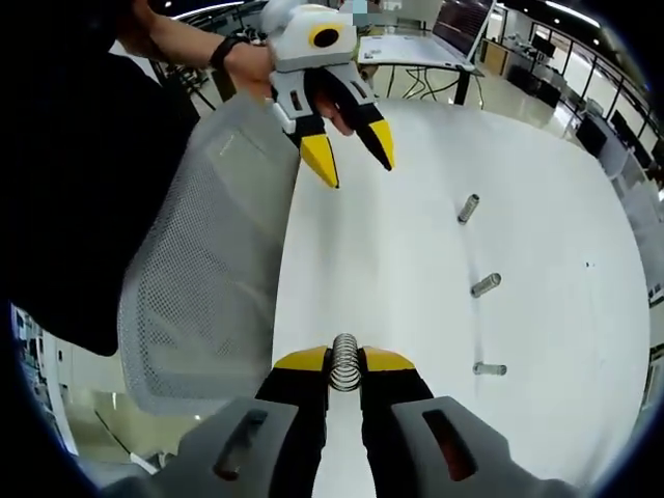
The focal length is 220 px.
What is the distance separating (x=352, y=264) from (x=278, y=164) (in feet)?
0.76

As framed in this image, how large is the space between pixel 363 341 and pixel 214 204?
271mm

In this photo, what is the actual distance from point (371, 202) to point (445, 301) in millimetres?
174

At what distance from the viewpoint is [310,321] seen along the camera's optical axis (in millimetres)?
255

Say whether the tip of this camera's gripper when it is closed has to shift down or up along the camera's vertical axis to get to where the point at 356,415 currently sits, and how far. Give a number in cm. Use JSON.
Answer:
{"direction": "down", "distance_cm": 12.3}

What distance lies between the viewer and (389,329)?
0.24 metres

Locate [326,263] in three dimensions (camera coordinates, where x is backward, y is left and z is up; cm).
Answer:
(-28.5, 2.0, -1.2)

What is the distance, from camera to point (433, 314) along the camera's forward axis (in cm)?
24.3

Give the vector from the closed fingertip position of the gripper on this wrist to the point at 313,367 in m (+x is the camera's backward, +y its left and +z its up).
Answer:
(0.040, 0.016, 0.012)

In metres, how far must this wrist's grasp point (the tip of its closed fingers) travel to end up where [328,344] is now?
0.13

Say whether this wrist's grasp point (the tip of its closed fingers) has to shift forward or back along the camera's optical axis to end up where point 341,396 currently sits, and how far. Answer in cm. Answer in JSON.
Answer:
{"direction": "forward", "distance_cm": 8.8}

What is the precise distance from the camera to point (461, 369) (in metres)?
0.21

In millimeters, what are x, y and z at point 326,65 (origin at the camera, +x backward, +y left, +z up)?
(-157, 15, 184)

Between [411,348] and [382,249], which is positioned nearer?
[411,348]

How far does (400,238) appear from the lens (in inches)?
11.41

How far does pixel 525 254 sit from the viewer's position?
25.9 cm

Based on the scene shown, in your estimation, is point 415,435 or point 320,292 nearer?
point 415,435

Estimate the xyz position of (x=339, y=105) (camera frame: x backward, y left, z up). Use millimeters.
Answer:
(-181, 2, 146)

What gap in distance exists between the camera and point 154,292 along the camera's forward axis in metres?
0.17

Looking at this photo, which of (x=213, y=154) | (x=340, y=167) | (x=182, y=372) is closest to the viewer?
(x=182, y=372)

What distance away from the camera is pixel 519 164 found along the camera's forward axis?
0.34m

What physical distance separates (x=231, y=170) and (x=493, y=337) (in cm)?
44.3

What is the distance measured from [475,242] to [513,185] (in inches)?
7.31

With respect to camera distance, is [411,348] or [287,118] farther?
[411,348]

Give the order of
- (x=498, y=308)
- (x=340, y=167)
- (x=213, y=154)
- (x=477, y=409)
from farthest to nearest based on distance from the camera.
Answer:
(x=340, y=167)
(x=213, y=154)
(x=498, y=308)
(x=477, y=409)

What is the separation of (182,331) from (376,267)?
0.25 metres

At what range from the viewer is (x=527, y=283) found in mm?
240
